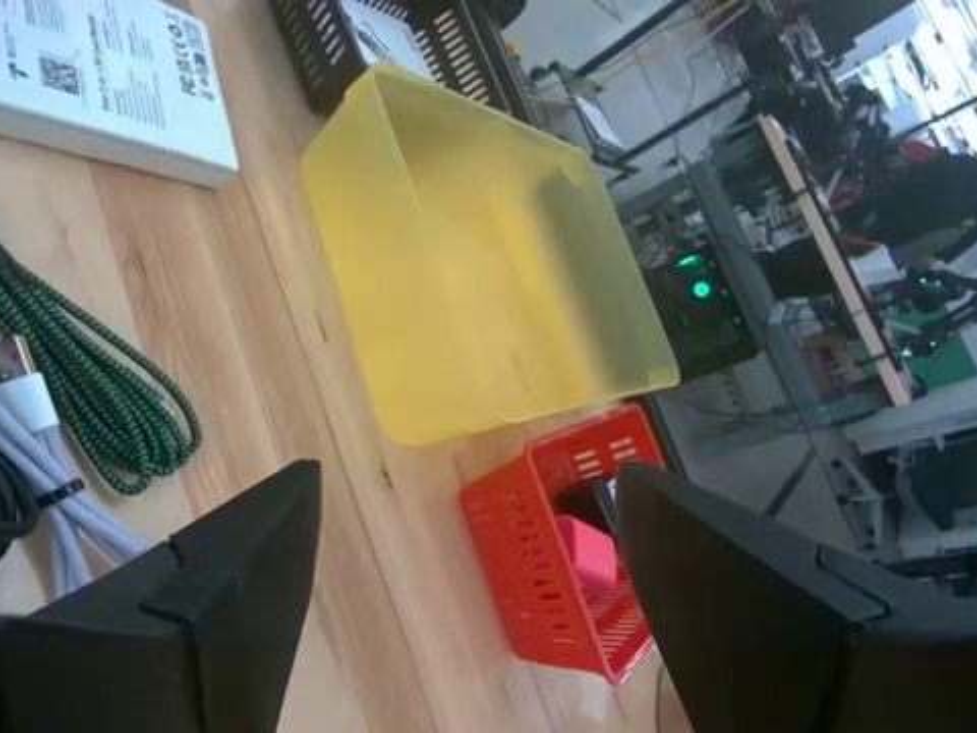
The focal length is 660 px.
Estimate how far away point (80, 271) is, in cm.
23.8
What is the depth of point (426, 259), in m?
0.292
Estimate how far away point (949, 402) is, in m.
3.951
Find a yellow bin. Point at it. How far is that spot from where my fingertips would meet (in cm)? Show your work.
Where the fingertips would meet: pixel (474, 482), depth ~ 10.9 cm
Yellow bin: pixel (481, 257), depth ~ 46.2 cm
Ahead = object depth - fingertip depth = 46.2 - 10.9 = 35.3 cm
Right of the fingertips ~ 3.9 cm
Down from the fingertips ~ -9.6 cm
Straight-line distance = sqrt(ahead**2 + right**2 + down**2) = sqrt(35.3**2 + 3.9**2 + (-9.6)**2) = 36.8 cm
